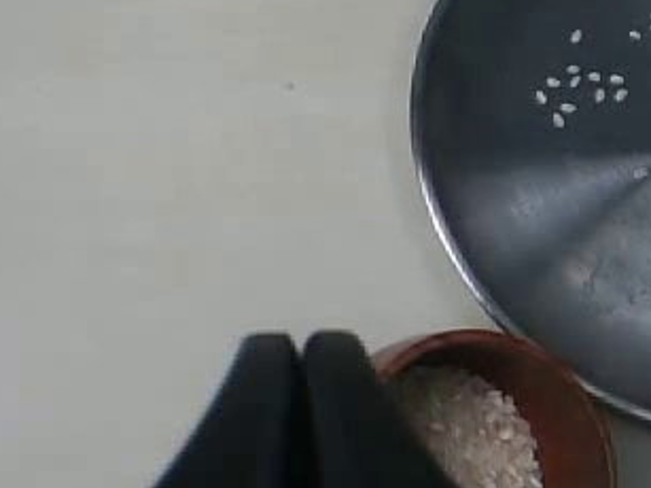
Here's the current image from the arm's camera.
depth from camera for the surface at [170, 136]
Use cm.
Looks like 35.2 centimetres.
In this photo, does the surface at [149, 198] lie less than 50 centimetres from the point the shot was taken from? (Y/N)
Y
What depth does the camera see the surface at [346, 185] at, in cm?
Around 35.8 centimetres.
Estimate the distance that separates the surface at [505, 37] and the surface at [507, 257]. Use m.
Somewhere around 0.082 metres.
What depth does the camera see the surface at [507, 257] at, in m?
0.354 metres from the camera.
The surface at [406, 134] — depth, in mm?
Maybe 367 millimetres.
